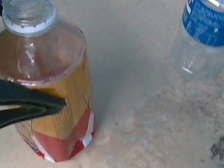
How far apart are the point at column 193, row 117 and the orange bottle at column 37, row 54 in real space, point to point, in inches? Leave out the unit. 8.1
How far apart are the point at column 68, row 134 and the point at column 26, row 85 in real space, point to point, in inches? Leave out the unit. 3.1
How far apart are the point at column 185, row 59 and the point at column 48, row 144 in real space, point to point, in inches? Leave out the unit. 6.9
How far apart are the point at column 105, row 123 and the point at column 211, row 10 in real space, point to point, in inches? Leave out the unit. 6.3
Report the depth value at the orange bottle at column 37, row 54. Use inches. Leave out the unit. 7.3
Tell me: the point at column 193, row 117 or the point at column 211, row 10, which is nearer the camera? point at column 211, row 10
